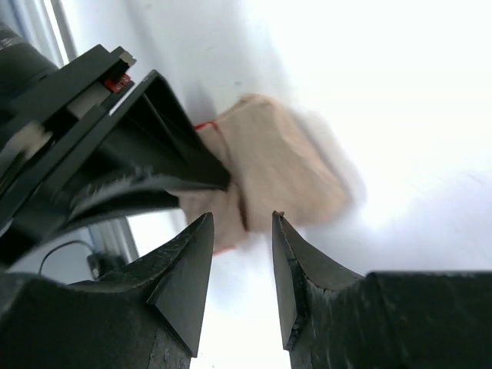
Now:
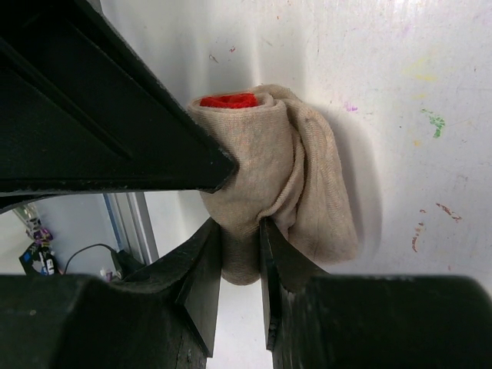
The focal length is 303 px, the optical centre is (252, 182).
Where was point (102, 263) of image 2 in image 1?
hidden
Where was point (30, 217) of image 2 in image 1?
hidden
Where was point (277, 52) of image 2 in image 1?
out of view
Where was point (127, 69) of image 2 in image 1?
moved
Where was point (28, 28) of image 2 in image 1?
out of view
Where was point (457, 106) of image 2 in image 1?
out of view
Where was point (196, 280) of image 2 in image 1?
on the gripper
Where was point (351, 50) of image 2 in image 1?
out of view
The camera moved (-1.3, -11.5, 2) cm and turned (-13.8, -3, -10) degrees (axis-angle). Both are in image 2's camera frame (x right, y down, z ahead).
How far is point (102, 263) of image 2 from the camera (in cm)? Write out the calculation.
Match in image 1: hidden, so can't triangulate
Depth: about 43.5 cm
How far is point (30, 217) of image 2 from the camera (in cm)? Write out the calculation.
Match in image 1: hidden, so can't triangulate
Depth: about 66.6 cm
